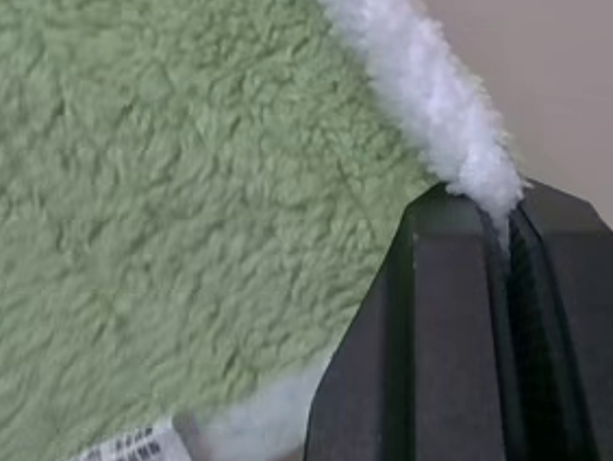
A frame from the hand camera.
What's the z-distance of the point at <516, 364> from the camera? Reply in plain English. The camera sees the point at <516, 364> at a depth of 76 mm.
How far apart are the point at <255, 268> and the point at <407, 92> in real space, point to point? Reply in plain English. Taking depth into account, the point at <255, 268> and the point at <407, 92> are 30 mm apart.
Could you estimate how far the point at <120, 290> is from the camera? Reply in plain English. The picture puts the point at <120, 290> at a depth of 109 mm.
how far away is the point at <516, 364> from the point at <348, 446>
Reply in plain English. The point at <516, 364> lies at a distance from the point at <348, 446> of about 19 mm.
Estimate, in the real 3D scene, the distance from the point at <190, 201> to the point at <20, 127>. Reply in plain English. The distance from the point at <190, 201> to the point at <20, 127> is 23 mm.
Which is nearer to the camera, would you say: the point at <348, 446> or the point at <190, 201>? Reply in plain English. In the depth comparison of the point at <348, 446> and the point at <190, 201>, the closer one is the point at <348, 446>.
